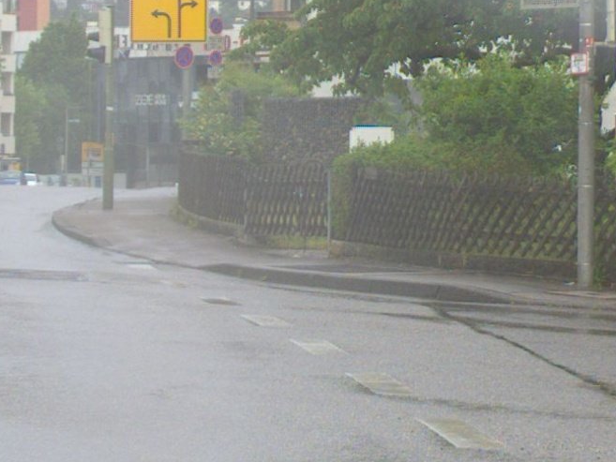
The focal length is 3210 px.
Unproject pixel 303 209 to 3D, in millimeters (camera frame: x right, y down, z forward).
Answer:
(-57, -242, 36247)

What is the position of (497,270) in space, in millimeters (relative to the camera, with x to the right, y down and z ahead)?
(1838, 379, 31121)

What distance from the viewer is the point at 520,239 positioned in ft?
103

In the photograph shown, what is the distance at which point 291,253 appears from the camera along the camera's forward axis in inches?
1376

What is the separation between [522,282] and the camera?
29.3m

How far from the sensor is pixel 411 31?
40198mm

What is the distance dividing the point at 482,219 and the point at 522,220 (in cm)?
46

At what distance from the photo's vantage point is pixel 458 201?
1270 inches

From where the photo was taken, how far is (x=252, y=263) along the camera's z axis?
32903 millimetres

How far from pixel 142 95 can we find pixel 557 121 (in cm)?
1606

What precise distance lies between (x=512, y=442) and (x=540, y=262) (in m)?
15.5

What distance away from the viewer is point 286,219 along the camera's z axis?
37.8m

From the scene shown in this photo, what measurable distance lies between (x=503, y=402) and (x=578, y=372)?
7.39 ft

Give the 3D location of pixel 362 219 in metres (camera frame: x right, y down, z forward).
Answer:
(0.58, -0.12, 34.00)

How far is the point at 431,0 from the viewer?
130 ft

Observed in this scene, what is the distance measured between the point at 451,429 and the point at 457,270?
15.4 m

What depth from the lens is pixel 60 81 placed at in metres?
60.4
